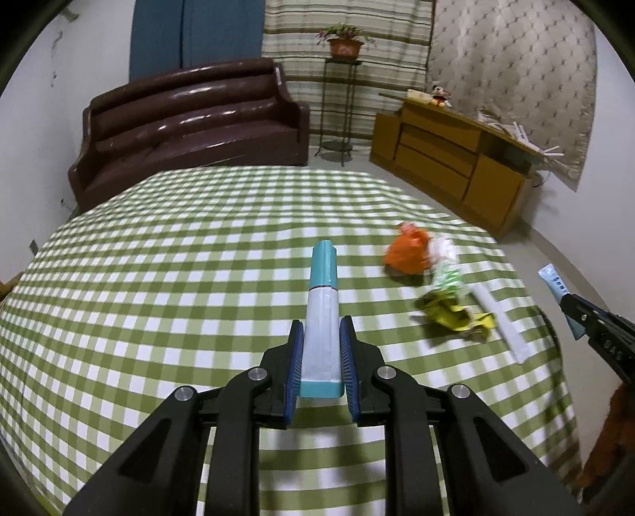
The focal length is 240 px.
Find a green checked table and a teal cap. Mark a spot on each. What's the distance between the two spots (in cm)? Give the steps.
Green checked table: at (159, 278), depth ≈ 20.5 cm
Teal cap: at (323, 266), depth ≈ 14.1 cm
Gap in the image plane ≈ 16.4 cm
Depth gap = 20.5 - 14.1 = 6.4 cm
Total distance = √(gap in the image plane² + depth gap²) = √(16.4² + 6.4²) = 17.6 cm
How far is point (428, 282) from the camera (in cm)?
22.2
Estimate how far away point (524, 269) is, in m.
1.128
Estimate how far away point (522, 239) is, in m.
1.375
